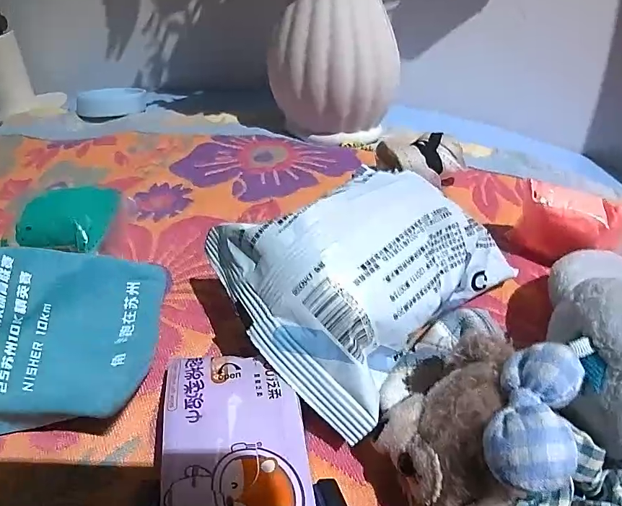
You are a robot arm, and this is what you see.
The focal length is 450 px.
(1) How far is the purple tissue pack from me, looking through this camera? A rough figure will do. Tell me briefly. (Use 'NOT_FOUND' if it's out of view.)
Solution: Approximately 10 cm.
(2) What's the distance from my viewpoint to the brown teddy bear at (x=452, y=445)? A rough figure will do. Tell me briefly. (Use 'NOT_FOUND' if it's out of view.)
Solution: I'd say 10 cm.
(3) depth from camera for point (x=231, y=61)
A rough figure will do. Tell me briefly.
Solution: Point (x=231, y=61) sits about 43 cm away.
(4) is point (x=8, y=332) behind point (x=456, y=499) depth-wise
Yes or no?
Solution: yes
(5) What distance is the white snack bag at (x=358, y=270) from the camera at? A rough figure will do. Tell me briefly. (Use 'NOT_FOUND' if it's out of view.)
Solution: Estimated at 13 cm.
(6) Locate a pink vase with one point. (Use 'NOT_FOUND' if it's out of view.)
Solution: (x=333, y=53)
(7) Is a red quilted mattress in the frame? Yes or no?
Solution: no
